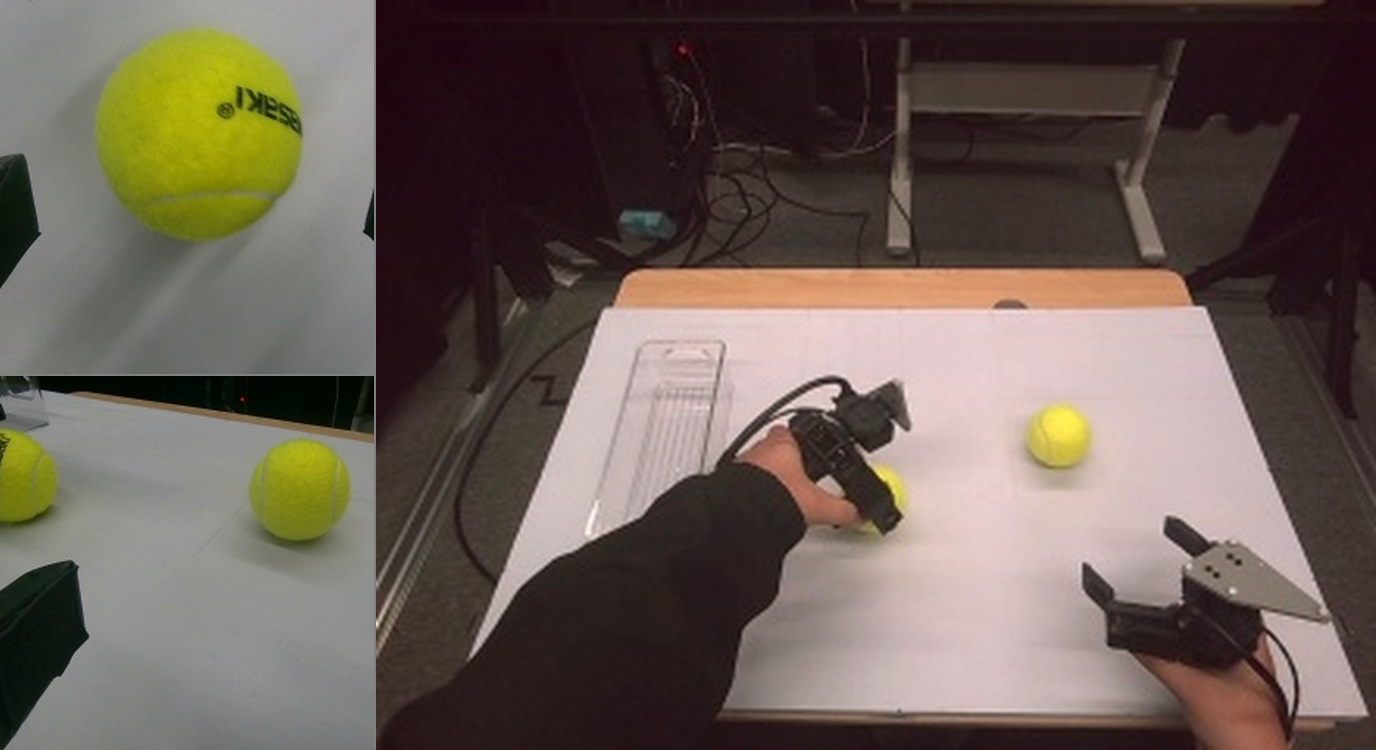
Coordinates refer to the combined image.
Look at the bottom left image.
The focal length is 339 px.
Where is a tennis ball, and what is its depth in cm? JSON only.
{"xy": [7, 473], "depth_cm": 22.2}
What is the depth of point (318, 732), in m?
0.136
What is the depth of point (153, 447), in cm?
38.2
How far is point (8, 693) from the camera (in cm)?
6.0
